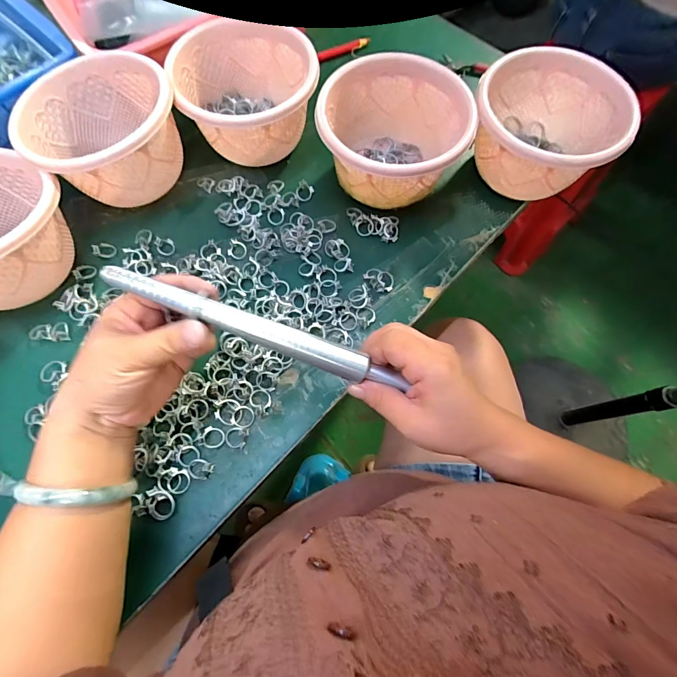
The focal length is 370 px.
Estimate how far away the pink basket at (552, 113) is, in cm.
39.1
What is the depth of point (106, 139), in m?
0.339
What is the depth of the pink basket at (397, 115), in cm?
38.5
